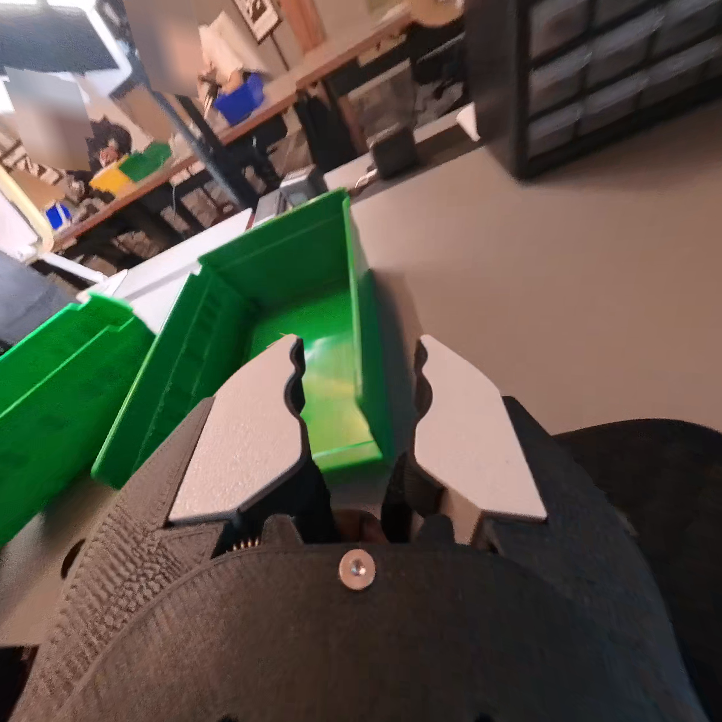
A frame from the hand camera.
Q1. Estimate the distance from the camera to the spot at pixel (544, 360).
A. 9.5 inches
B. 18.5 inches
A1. A

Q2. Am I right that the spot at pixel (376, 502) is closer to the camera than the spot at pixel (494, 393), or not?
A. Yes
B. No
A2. B

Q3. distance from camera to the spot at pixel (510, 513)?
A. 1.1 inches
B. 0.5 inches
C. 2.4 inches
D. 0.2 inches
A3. C

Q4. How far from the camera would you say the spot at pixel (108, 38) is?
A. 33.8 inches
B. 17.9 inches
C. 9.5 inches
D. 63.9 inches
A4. B

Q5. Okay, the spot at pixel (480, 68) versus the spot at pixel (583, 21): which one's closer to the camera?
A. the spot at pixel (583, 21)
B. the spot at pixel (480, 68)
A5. A

